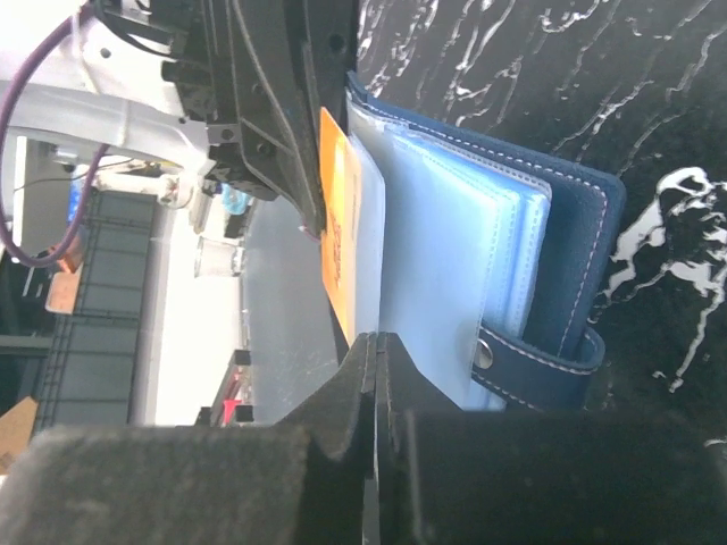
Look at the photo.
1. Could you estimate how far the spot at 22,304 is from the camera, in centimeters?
266.5 cm
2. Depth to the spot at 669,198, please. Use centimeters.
20.1 cm
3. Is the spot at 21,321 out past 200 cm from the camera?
yep
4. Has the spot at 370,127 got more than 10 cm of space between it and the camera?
yep
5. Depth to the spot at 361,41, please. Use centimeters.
56.8 cm
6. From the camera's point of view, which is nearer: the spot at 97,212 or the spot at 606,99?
the spot at 606,99
